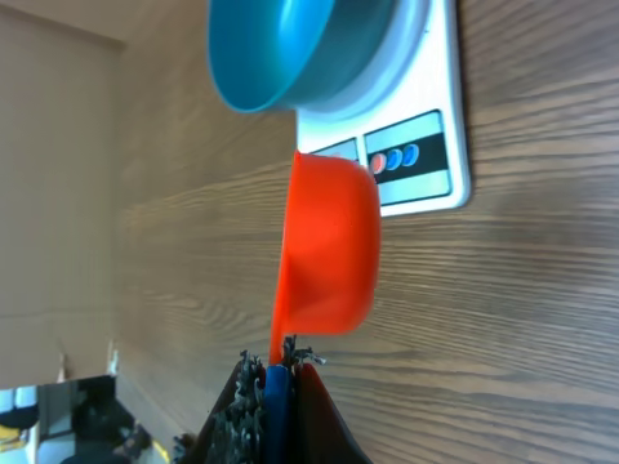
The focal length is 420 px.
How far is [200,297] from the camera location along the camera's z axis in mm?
579

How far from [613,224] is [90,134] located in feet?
3.130

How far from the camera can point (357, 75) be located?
0.938 ft

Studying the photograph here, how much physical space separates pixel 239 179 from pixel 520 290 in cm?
34.1

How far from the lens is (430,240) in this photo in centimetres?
29.6

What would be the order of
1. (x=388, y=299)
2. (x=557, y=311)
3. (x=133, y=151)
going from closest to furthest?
(x=557, y=311) → (x=388, y=299) → (x=133, y=151)

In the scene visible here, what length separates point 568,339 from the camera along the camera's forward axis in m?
0.229

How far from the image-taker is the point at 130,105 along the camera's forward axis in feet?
2.850

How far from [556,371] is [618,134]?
127mm

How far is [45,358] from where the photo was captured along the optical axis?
83.6 centimetres

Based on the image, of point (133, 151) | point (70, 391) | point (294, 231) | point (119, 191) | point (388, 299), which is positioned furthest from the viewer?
point (70, 391)

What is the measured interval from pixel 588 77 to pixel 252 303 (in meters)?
0.364

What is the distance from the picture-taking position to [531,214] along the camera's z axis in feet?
0.803

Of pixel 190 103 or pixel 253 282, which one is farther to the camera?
pixel 190 103

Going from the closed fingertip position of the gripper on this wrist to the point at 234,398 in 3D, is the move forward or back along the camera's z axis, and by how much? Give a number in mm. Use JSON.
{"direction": "back", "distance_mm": 23}

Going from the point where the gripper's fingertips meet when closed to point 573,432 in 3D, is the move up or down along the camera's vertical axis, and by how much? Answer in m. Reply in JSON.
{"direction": "down", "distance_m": 0.071}

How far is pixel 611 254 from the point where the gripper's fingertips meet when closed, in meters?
0.198

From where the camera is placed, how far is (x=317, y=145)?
35.5 cm

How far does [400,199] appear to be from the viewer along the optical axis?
0.297 m

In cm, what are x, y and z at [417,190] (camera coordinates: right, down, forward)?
(7.2, -2.8, 28.5)

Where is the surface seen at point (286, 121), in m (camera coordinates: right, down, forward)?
(-0.024, -0.113, 0.428)

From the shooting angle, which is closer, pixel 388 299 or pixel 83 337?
pixel 388 299

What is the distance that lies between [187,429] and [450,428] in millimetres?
452

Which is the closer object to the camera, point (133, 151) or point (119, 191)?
point (133, 151)

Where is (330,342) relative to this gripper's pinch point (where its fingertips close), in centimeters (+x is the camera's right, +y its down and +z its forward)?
(2.3, 6.3, 27.8)

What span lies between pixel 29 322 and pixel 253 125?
2.243 feet

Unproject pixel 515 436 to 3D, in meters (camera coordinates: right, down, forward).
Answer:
(0.120, 0.119, 0.250)
